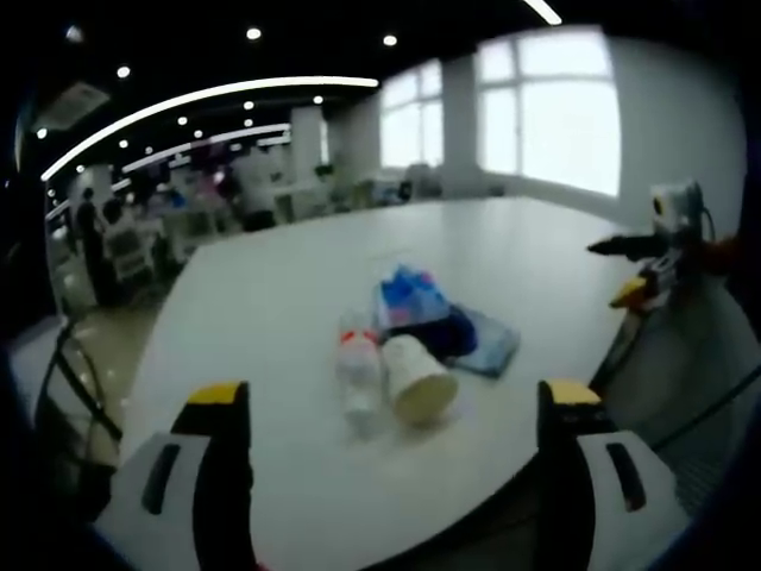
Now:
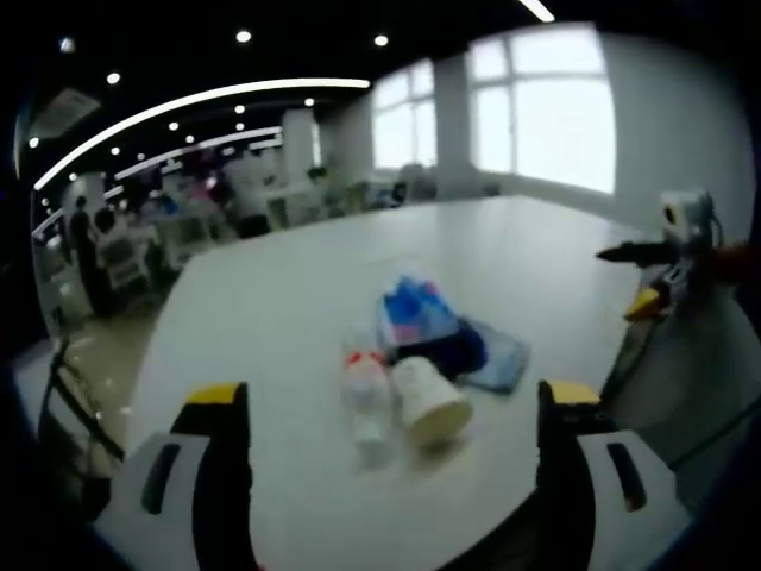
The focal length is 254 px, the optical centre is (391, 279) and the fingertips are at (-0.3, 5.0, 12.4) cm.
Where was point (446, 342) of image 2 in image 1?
[437, 325]
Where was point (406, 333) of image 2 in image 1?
[399, 316]
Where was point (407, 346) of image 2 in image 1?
[399, 328]
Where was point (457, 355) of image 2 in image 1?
[447, 337]
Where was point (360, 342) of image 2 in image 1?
[356, 323]
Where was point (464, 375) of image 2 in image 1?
[454, 357]
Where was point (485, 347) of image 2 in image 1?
[476, 333]
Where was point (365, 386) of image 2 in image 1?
[357, 362]
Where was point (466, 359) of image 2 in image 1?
[456, 343]
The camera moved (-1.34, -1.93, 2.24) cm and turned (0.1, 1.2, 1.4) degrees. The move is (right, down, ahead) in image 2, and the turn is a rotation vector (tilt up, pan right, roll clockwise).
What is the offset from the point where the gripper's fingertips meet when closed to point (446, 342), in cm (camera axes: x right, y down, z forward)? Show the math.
Match in image 1: (437, 325)
Lens distortion: small
With the camera's turn undone = (437, 325) rotated by (-0.1, -1.2, -1.4) degrees = (433, 324)
Shift in y = 324 − 342 = -18 px
Pixels from centre = 324 − 279 = 45 px
Depth = (focal length × move down − pixels from centre × move ahead) / shift = (254 × (-1.93) − 45 × 2.24) / (-18) = (-490.22 − 100.8) / (-18) = -591.02 / (-18) = 32.8 cm
Right of the camera ≈ 7.5 cm
Down from the camera ≈ 8.4 cm
Offset = (right, down, depth) − fingertips = (7.5, 8.4, 32.8) − (-0.3, 5.0, 12.4) = (7.8, 3.4, 20.4) cm
Between the fingers? no
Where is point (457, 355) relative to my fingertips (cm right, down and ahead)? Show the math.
Match in image 1: (447, 337)
Lens distortion: small
With the camera's turn undone = (447, 337) rotated by (-0.1, -1.2, -1.4) degrees = (443, 336)
Shift in y = 336 − 355 = -19 px
Pixels from centre = 336 − 279 = 57 px
Depth = (focal length × move down − pixels from centre × move ahead) / shift = (254 × (-1.93) − 57 × 2.24) / (-19) = (-490.22 − 127.68) / (-19) = -617.9 / (-19) = 32.5 cm
Right of the camera ≈ 9.0 cm
Down from the camera ≈ 10.2 cm
Offset = (right, down, depth) − fingertips = (9.0, 10.2, 32.5) − (-0.3, 5.0, 12.4) = (9.3, 5.2, 20.1) cm
Between the fingers? no
